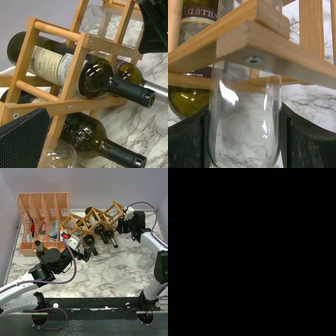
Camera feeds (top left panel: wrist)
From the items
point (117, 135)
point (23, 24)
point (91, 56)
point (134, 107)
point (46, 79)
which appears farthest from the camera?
point (23, 24)

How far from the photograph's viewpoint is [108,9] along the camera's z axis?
1.926 feet

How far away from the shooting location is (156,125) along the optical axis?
0.52 m

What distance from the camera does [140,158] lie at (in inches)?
15.17

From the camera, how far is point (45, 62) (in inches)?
17.99

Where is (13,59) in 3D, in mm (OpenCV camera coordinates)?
(-128, -45, 510)

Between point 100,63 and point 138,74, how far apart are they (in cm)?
11.7

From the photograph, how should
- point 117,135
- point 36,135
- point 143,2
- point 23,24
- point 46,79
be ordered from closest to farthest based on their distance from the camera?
point 36,135, point 143,2, point 46,79, point 117,135, point 23,24

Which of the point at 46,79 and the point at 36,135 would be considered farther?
the point at 46,79

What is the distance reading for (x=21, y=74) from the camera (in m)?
0.45

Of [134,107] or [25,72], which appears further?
[134,107]

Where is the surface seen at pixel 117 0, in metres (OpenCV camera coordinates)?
(0.077, -0.190, 0.574)

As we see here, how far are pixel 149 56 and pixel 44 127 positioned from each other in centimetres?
57.6

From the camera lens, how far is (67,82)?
39.0cm

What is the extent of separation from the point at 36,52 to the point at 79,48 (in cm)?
11.6

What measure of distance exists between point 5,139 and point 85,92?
0.32m

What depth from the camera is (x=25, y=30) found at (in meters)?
0.71

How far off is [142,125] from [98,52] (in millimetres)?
179

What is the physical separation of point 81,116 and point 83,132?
3.1 cm

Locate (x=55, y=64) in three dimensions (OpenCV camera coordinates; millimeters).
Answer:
(-46, -33, 444)

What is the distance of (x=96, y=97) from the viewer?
0.44m

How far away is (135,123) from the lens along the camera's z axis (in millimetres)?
538

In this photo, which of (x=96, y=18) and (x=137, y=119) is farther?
(x=96, y=18)
